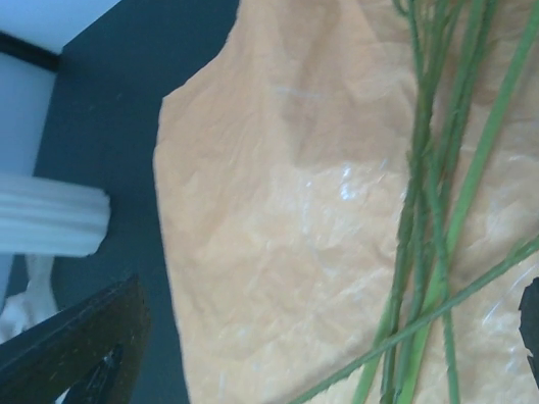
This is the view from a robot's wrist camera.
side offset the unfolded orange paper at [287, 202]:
31 mm left.
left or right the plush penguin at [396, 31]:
Can't see any plush penguin.
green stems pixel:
[429, 171]
